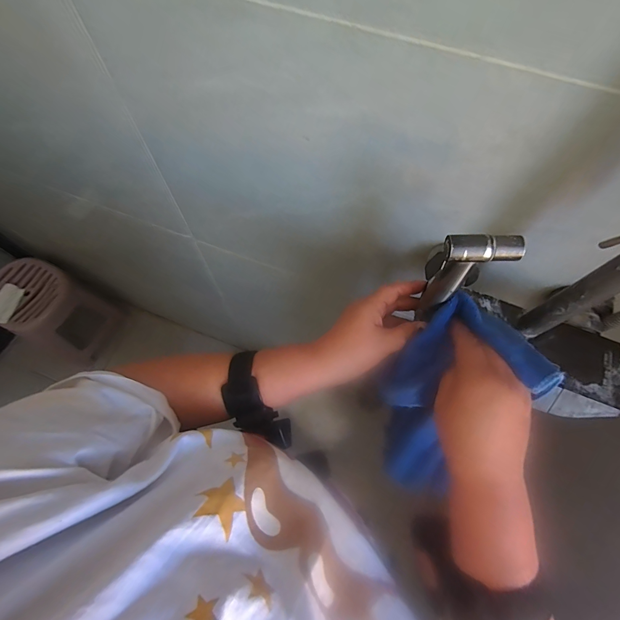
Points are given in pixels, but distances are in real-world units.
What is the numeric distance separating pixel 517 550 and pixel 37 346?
1291 millimetres

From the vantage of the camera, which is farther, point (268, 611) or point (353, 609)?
point (353, 609)

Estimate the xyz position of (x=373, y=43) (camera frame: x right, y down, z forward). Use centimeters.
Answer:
(4.5, -19.1, 23.9)

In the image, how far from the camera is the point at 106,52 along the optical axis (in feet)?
1.110

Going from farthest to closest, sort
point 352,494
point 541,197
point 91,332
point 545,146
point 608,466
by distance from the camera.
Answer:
point 91,332 > point 352,494 > point 608,466 > point 541,197 > point 545,146

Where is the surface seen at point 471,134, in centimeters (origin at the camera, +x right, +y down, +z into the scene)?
(12.8, -13.9, 26.5)

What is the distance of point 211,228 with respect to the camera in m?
0.559

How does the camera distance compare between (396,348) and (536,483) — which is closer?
(396,348)

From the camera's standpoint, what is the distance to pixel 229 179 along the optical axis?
17.61 inches

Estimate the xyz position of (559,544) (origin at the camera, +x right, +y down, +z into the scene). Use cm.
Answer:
(37.2, 34.9, 49.9)

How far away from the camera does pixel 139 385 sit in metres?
0.292

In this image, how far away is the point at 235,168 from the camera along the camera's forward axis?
0.428 m

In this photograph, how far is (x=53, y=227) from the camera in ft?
3.576

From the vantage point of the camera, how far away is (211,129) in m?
0.390

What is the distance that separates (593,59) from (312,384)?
304 mm

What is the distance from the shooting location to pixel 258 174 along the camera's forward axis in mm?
418

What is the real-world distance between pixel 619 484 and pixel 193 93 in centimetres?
73.4

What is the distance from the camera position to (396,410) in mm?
535

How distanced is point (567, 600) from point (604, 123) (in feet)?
1.992

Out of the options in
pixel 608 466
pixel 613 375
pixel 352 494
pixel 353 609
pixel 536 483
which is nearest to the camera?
pixel 353 609

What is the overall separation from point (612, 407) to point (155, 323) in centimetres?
130.3

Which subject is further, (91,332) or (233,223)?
(91,332)

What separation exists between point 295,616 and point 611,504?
526mm
